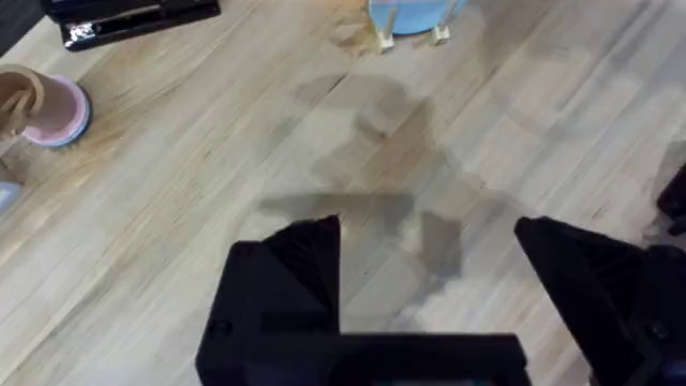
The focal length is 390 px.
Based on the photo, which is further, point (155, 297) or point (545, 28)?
point (545, 28)

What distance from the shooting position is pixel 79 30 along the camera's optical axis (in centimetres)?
45.0

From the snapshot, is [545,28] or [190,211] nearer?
[190,211]

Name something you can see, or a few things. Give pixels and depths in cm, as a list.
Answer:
- stapler (130, 16): 45.3 cm
- pink-and-tan roll (48, 107): 40.2 cm

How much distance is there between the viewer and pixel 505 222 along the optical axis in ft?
1.499

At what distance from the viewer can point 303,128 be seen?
0.462 metres

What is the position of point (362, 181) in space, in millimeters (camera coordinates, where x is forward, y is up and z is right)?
(457, 18, 27)

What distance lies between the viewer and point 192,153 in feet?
1.493

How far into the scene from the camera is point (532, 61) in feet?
1.575

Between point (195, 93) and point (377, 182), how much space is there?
0.788ft

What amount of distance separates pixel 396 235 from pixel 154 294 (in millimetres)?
280

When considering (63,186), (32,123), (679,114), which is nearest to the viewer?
(32,123)

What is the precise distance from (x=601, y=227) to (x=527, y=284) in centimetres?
11.3

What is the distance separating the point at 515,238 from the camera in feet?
1.494

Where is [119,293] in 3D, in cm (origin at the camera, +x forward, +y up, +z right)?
(43.5, -10.7, -24.6)

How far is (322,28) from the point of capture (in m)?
0.477

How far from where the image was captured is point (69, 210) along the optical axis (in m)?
0.443

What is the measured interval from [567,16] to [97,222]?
0.617 m
